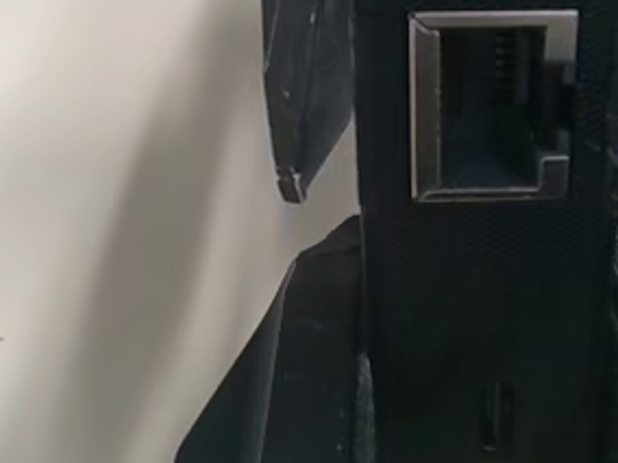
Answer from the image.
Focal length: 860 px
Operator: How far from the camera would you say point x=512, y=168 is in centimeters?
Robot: 6.8 centimetres
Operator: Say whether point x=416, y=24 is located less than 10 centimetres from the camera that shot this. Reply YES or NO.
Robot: YES
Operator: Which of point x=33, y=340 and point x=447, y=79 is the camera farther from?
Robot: Point x=33, y=340
